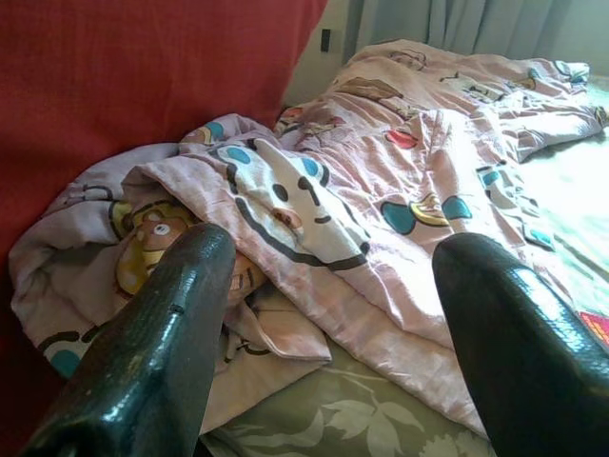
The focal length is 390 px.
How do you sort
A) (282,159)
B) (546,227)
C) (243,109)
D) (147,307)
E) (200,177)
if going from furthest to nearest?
(243,109) → (546,227) → (282,159) → (200,177) → (147,307)

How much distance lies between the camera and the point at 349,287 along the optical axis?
384mm

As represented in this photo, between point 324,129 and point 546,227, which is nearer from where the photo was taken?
point 546,227

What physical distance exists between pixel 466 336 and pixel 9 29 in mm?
332

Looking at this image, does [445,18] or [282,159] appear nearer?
[282,159]

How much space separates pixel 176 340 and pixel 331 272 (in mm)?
325

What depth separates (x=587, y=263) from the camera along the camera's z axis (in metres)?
0.51

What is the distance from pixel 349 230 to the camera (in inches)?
16.47

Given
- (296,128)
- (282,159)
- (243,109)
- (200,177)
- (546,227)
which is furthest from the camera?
(296,128)

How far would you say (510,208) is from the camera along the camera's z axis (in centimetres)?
55.8

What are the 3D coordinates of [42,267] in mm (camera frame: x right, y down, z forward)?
(-260, 39, 374)

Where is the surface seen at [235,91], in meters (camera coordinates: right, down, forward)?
(-0.115, -0.219, 0.617)

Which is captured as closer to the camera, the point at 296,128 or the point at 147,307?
the point at 147,307

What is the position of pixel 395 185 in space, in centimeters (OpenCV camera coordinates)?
(12.7, -6.1, 54.7)

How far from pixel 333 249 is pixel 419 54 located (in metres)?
1.05

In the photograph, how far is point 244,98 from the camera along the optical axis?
25.91 inches

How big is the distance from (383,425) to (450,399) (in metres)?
0.07

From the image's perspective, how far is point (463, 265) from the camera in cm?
8.7

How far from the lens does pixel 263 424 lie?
1.213 feet

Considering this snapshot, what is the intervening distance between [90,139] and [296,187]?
0.726 feet

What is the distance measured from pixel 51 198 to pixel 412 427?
1.370 ft

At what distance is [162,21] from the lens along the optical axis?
1.271 ft

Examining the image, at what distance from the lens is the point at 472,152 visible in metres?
0.64
